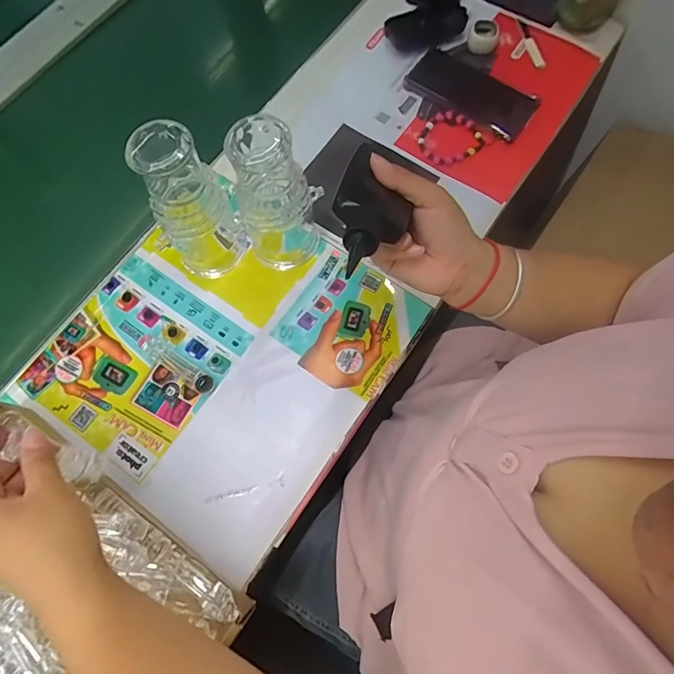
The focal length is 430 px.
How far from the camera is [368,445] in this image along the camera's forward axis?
21.30 inches

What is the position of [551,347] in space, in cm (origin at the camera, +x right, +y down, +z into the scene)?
(17.4, 0.9, 35.0)

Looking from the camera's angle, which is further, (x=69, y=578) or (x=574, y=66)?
(x=574, y=66)

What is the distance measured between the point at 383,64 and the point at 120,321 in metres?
0.48

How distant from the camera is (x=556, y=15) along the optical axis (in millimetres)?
623

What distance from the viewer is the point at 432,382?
57.1cm

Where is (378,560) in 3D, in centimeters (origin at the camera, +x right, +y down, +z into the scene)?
(4.3, 23.5, 45.4)

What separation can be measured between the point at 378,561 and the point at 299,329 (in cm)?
26.0

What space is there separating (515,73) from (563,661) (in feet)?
2.15

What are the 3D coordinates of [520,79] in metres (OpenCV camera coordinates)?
(0.249, -0.351, 0.588)

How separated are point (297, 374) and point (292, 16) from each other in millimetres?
758

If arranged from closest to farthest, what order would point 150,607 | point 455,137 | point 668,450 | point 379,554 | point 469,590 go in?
point 668,450, point 469,590, point 150,607, point 379,554, point 455,137

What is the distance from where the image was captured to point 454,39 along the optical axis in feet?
2.02

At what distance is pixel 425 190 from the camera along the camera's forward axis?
32.4cm

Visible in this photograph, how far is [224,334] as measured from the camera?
1.581 feet

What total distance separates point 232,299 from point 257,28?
730 mm

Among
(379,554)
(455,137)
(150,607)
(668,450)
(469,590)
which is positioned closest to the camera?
(668,450)

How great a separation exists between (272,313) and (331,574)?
1.006ft

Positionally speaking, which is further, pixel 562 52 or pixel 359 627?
pixel 562 52

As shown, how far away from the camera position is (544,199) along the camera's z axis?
940mm

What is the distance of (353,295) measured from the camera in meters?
0.49

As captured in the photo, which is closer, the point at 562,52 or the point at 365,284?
the point at 365,284

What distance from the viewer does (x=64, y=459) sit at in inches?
13.29
